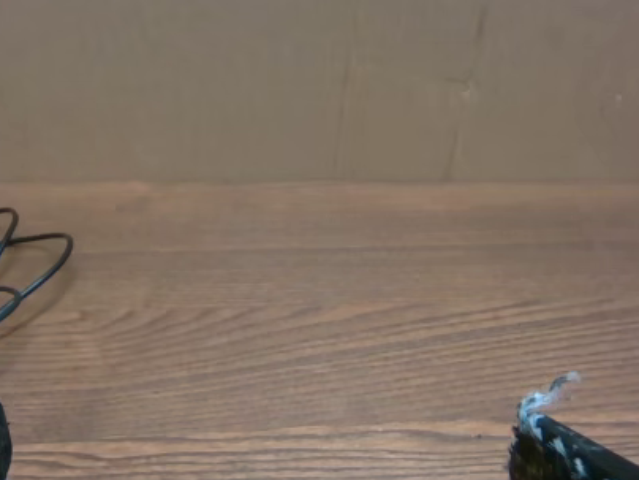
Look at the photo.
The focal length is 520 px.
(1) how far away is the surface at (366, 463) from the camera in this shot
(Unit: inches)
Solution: 11.3 inches.
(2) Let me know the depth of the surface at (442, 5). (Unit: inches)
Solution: The camera is 22.5 inches from the surface at (442, 5).
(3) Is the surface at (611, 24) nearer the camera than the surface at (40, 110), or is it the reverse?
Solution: Should be the surface at (40, 110).
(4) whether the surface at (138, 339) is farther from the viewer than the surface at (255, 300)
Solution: no
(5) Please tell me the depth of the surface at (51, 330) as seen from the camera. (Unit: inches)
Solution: Close to 13.9 inches.
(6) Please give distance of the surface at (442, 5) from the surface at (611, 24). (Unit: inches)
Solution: Roughly 8.0 inches in a straight line.
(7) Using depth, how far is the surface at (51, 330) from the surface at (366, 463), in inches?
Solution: Best guess: 9.4 inches.
